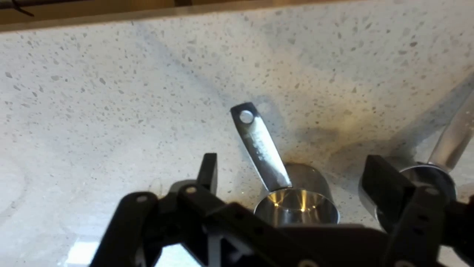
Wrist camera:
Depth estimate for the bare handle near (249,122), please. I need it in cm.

18.1 centimetres.

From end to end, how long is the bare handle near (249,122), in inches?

2.6 inches.

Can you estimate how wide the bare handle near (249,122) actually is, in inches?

0.7 inches.

